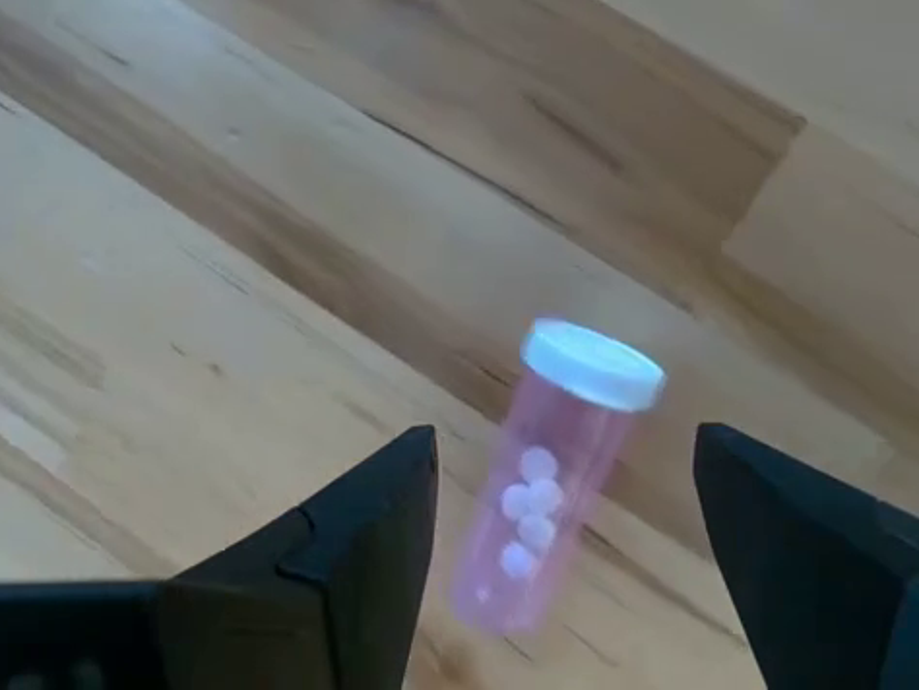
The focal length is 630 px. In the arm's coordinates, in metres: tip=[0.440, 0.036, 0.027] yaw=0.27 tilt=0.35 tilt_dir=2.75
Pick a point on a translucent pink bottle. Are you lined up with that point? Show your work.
Translucent pink bottle: at (592, 380)
Spot straight below the gripper: (601, 411)
Error right in the picture ≈ -0.002 m
Error up in the picture ≈ 0.007 m
Picture right, in the arm's axes = (cos(yaw), sin(yaw)) = (cos(0.27), sin(0.27)) = (0.964, 0.267)
Picture up, in the arm's axes = (-sin(yaw), cos(yaw)) = (-0.267, 0.964)
Move = error right × picture right + error up × picture up = -0.002 × (0.964, 0.267) + 0.007 × (-0.267, 0.964) = (-0.004, 0.006) m
Goal = tip + move = (0.440, 0.036) + (-0.004, 0.006) = (0.436, 0.042) m
Distance to move = √((-0.004)² + 0.006²) = 0.007 m
Lined up (within 0.02 m)? 0.007 < 0.02, so yes
